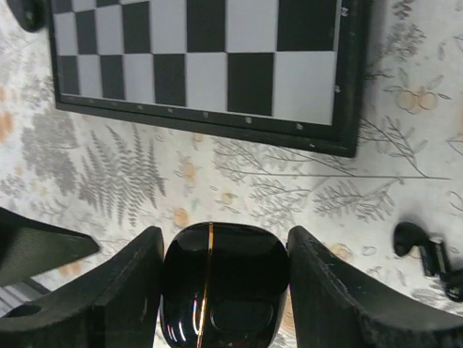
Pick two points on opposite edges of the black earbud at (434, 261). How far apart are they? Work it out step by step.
True size ≈ 1.7 cm
Edge pixels: (424, 274), (445, 249)
Apparent size = sqrt((445 - 424)^2 + (274 - 249)^2) = 33 px
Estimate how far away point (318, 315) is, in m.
0.092
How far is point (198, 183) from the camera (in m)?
0.313
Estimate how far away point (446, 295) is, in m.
0.194
